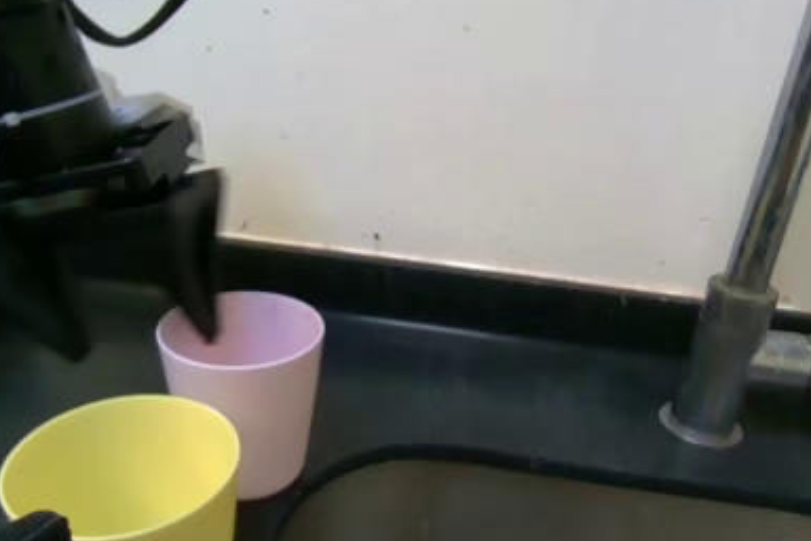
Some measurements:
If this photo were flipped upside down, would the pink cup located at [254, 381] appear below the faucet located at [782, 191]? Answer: no
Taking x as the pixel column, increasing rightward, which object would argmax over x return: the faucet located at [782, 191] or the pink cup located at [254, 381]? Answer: the faucet
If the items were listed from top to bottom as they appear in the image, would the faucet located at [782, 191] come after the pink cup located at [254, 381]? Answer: no
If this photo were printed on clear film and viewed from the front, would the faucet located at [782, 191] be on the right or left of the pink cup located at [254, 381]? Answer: right
